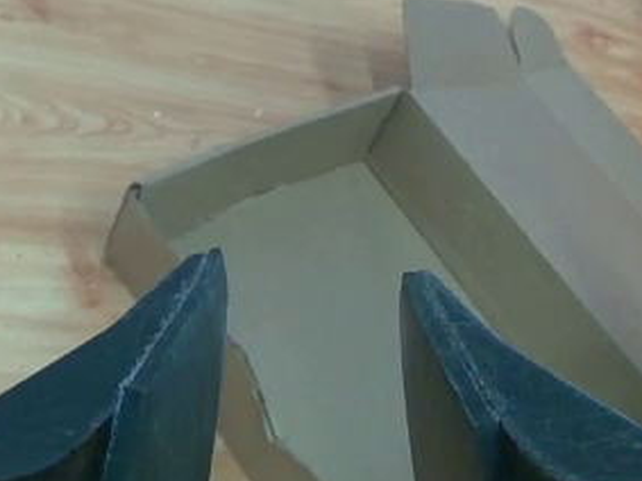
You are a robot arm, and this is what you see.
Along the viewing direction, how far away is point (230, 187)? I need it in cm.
46.7cm
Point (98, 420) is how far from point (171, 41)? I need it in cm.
48.2cm
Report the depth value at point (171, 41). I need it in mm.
538mm
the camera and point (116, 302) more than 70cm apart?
no
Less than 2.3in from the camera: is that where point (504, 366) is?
no
